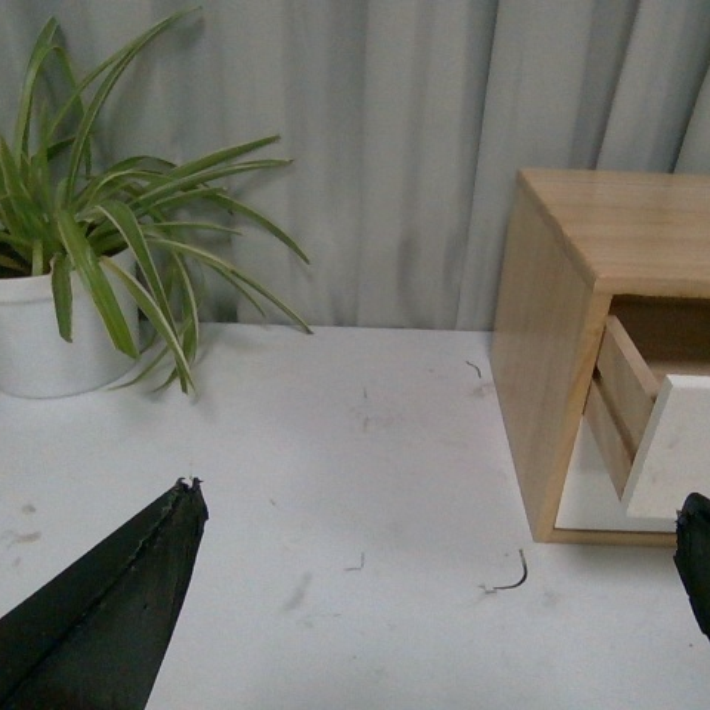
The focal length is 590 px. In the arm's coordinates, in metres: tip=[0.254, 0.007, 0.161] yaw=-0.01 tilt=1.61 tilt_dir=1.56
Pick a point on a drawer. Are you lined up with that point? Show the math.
Drawer: pixel (706, 388)
Where the gripper would land if lowered vertically: below the image
Gap right in the image: about 0.132 m
Gap up in the image: about 0.132 m
Image right, in the arm's axes = (cos(yaw), sin(yaw)) = (cos(-0.01), sin(-0.01)) = (1.000, -0.010)
Image up, in the arm's axes = (-sin(yaw), cos(yaw)) = (0.010, 1.000)
Move = gap right * image right + gap up * image up = 0.132 * (1.000, -0.010) + 0.132 * (0.010, 1.000) = (0.133, 0.131) m
Target = tip + move = (0.254, 0.007) + (0.133, 0.131) = (0.387, 0.138) m
Distance to move = sqrt(0.133^2 + 0.131^2) = 0.187 m
Lined up (within 0.02 m)? 0.187 >= 0.02, so no
